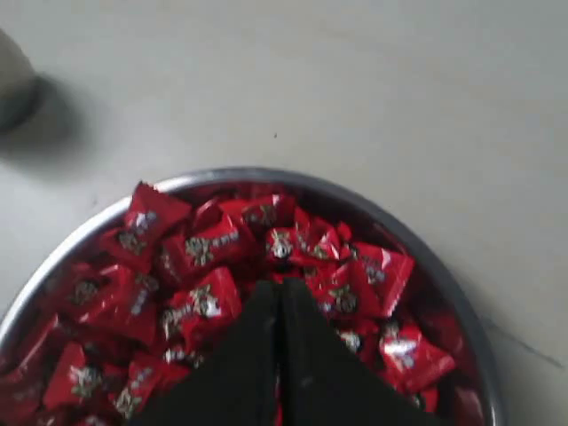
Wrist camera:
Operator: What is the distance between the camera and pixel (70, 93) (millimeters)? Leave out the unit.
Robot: 320
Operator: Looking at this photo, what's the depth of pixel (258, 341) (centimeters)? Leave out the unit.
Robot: 8.4
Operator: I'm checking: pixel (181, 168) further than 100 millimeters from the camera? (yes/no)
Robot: Yes
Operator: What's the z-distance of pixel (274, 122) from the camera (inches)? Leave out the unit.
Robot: 11.4
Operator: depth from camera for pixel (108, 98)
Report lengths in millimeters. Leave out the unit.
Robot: 314
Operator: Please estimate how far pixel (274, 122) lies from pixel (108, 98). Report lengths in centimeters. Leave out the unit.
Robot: 12.3
